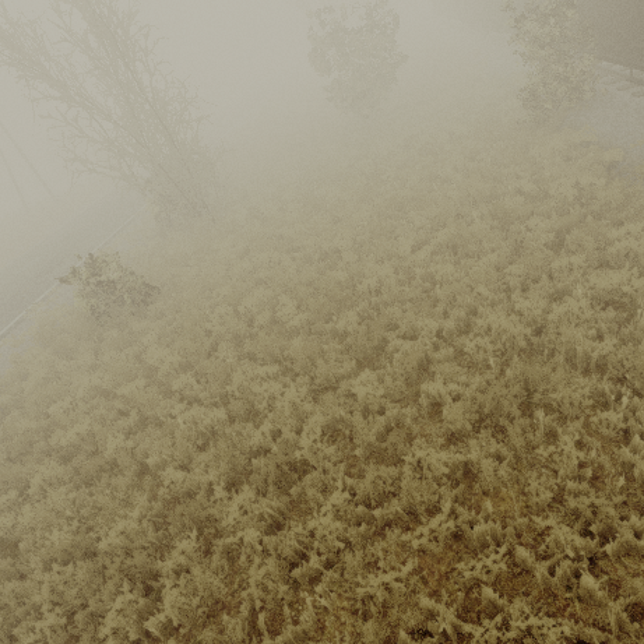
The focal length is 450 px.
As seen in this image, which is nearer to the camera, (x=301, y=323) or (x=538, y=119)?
(x=301, y=323)

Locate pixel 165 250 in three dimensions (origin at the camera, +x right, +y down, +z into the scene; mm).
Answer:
(-5894, -2704, 16307)

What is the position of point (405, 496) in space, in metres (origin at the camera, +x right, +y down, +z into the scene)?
(1.02, 2.15, 5.74)

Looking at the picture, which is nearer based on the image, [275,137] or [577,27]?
[577,27]

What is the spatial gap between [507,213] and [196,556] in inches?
375

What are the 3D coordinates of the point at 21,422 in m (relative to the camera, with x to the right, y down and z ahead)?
(-6.51, 2.15, 9.40)

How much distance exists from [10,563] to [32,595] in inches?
49.9

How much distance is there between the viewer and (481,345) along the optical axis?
737cm

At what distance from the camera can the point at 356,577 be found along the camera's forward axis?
5.38m

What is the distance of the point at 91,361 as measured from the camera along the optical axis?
11.4 m

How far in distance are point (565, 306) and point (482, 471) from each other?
131 inches

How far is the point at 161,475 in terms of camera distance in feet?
24.8

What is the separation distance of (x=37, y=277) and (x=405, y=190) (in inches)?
643

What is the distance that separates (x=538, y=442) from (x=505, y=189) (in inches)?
324

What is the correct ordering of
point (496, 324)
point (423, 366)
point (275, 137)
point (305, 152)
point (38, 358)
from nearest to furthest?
point (496, 324)
point (423, 366)
point (38, 358)
point (305, 152)
point (275, 137)

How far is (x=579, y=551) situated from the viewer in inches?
191

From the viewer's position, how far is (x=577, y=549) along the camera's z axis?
482 centimetres

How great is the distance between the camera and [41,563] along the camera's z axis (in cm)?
663

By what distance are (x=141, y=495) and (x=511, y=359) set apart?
20.7 ft

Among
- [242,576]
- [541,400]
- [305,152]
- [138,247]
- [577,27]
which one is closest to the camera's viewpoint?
[242,576]

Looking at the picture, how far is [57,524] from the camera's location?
7.18 metres

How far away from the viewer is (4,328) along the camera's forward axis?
50.1 feet
